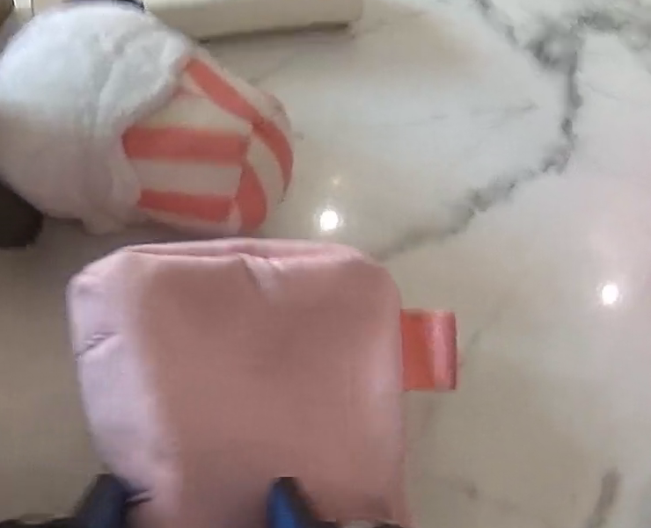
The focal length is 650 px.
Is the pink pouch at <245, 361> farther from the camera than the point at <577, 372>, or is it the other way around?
the point at <577, 372>

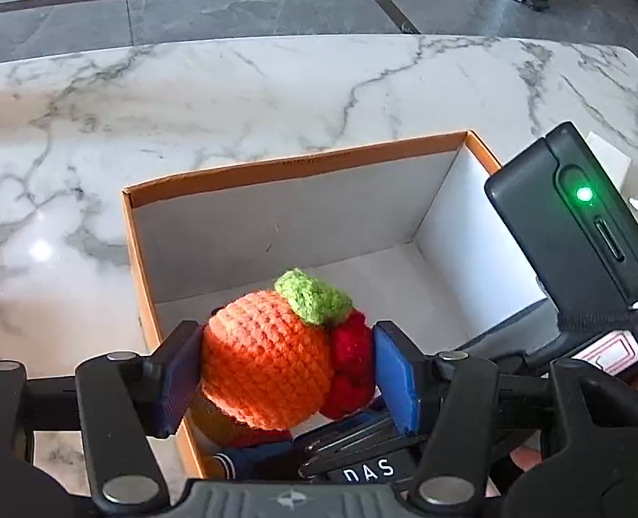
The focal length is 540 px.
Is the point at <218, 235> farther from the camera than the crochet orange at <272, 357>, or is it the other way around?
the point at <218, 235>

